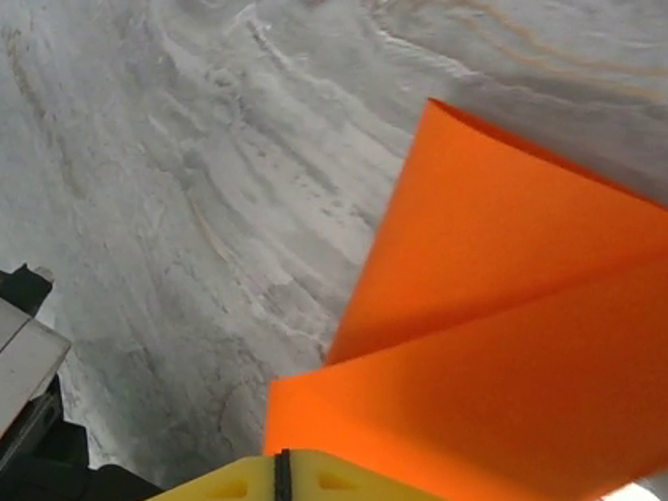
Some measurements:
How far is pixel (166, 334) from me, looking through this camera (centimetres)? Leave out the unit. 20
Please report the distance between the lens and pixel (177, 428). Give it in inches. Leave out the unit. 8
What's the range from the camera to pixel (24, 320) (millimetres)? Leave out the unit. 112
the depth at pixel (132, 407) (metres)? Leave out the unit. 0.22
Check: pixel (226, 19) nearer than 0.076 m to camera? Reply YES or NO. NO
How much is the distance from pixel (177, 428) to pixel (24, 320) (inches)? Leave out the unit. 4
